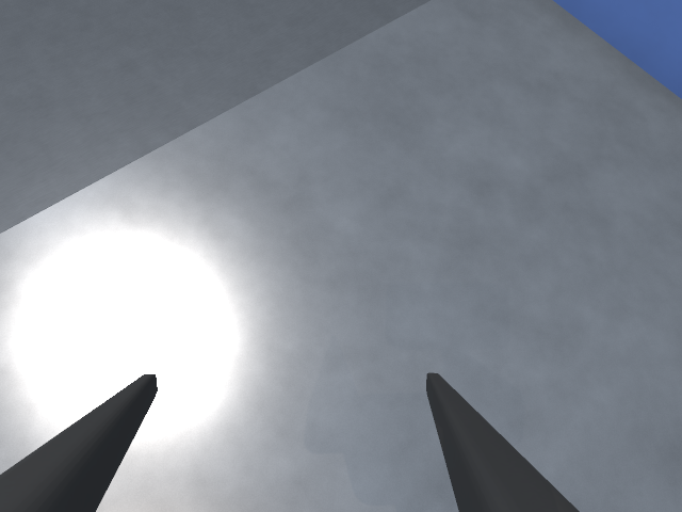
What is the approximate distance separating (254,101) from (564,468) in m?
0.40

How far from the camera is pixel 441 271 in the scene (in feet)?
1.46

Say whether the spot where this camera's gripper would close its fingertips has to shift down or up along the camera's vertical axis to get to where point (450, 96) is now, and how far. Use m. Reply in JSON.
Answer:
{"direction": "up", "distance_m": 0.190}

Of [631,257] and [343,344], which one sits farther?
[631,257]

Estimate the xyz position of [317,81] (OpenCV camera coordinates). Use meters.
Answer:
(-0.023, -0.170, 0.519)

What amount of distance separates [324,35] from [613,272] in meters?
1.37

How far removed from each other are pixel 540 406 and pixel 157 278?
1.007 feet

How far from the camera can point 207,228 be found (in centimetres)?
43.0

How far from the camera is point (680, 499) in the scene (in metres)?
0.39

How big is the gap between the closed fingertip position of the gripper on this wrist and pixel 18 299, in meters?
0.34

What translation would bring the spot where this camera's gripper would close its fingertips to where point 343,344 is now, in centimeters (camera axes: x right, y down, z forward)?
(1.3, 3.7, 27.9)

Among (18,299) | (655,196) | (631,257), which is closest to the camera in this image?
(18,299)

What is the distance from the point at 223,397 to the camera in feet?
1.22

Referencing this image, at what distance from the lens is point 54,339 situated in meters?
0.37

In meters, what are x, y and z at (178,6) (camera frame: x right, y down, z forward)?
(-0.484, -0.740, 1.586)

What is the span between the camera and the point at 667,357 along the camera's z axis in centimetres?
44.0

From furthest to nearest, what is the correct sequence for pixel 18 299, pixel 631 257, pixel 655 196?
pixel 655 196, pixel 631 257, pixel 18 299

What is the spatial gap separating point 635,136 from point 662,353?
236 mm

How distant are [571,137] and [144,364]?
1.474 ft

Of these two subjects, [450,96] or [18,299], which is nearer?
[18,299]

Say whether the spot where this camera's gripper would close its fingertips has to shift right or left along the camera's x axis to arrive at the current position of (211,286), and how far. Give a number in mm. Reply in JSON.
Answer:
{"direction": "left", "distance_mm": 88}

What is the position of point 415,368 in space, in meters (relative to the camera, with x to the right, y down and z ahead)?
(0.056, 0.085, 0.403)

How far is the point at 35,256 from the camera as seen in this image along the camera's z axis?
1.307 feet

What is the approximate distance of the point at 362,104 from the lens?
0.52 m

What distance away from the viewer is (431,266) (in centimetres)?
44.5

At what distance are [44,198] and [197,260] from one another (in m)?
1.02
